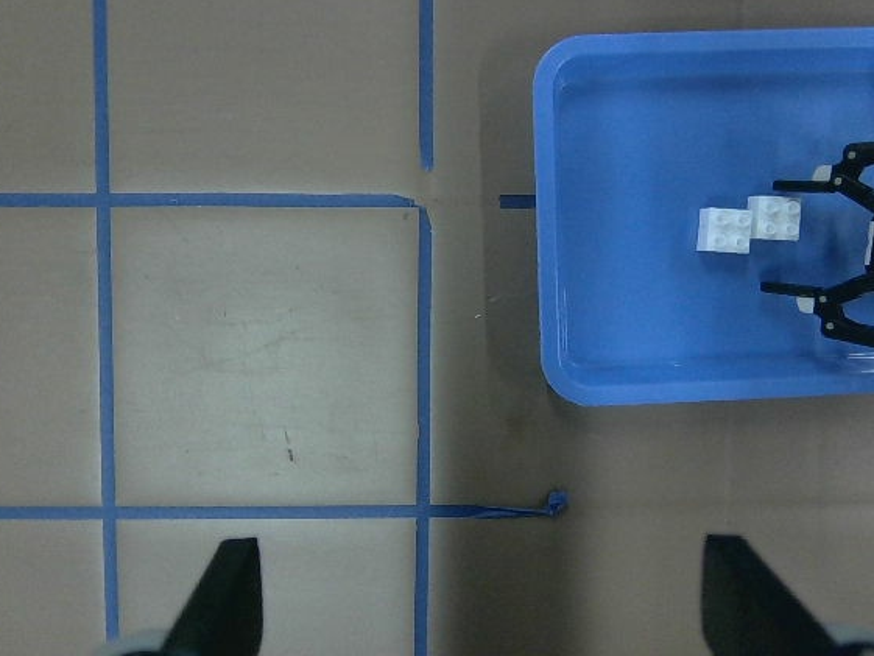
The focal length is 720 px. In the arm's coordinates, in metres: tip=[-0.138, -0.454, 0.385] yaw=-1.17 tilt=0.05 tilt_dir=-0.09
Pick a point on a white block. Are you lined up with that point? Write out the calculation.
White block: at (725, 228)
Going straight down, the gripper lands at: (433, 329)
Offset right in the image ≈ 0.213 m
Offset up in the image ≈ 0.075 m
Image right, in the arm's axes = (cos(yaw), sin(yaw)) = (cos(-1.17), sin(-1.17)) = (0.390, -0.921)
Image up, in the arm's axes = (-sin(yaw), cos(yaw)) = (0.921, 0.390)
Move = offset right × image right + offset up × image up = 0.213 × (0.390, -0.921) + 0.075 × (0.921, 0.390) = (0.152, -0.167) m
Target = tip + move = (-0.138, -0.454) + (0.152, -0.167) = (0.014, -0.621) m
Length of the move = √(0.152² + (-0.167)²) = 0.226 m
Lined up (within 0.02 m)? 0.226 ≥ 0.02, so no
